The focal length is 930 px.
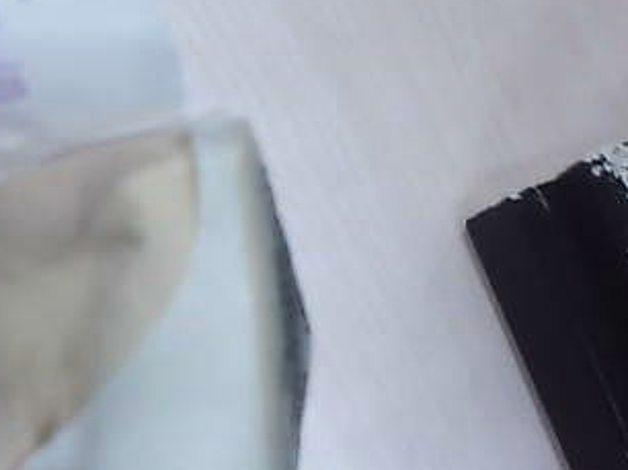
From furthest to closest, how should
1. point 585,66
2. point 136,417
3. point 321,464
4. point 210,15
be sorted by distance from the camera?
point 585,66 → point 210,15 → point 321,464 → point 136,417

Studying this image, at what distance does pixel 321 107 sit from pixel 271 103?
1.4 cm

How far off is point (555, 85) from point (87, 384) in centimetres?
24.0

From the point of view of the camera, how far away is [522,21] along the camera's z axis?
0.963 ft

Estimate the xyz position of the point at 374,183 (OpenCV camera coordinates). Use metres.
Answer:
(0.017, -0.015, 0.271)

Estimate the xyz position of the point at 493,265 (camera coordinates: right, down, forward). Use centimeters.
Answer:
(4.9, 0.9, 26.5)

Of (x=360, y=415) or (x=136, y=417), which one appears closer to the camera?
(x=136, y=417)

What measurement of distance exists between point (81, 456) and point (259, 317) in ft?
0.062

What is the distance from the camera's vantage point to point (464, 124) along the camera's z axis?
28.2 centimetres

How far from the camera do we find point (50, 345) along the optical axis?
78 mm

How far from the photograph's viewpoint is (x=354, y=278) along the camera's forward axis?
0.263 m

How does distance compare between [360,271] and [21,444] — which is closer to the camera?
[21,444]

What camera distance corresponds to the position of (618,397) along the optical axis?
240 mm

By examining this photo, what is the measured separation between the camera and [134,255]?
0.261 ft

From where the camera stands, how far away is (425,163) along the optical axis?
27.6cm

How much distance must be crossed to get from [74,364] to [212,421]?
13 millimetres

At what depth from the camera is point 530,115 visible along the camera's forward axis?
287 millimetres

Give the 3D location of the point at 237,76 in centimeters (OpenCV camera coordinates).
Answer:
(-2.2, -4.6, 26.9)

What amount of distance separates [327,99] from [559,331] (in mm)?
91

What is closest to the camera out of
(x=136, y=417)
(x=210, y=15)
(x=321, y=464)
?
(x=136, y=417)

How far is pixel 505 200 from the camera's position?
0.253m

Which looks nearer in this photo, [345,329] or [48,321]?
[48,321]
